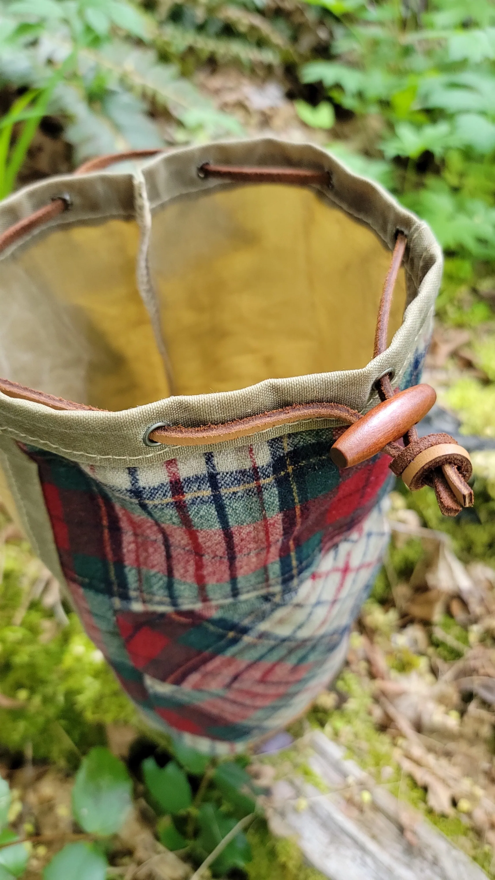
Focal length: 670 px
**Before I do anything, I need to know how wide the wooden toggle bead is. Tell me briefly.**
The wooden toggle bead: about 13 millimeters.

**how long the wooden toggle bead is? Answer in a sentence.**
It comes to about 42 millimeters.

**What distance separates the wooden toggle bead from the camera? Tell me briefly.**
Approximately 229 millimeters.

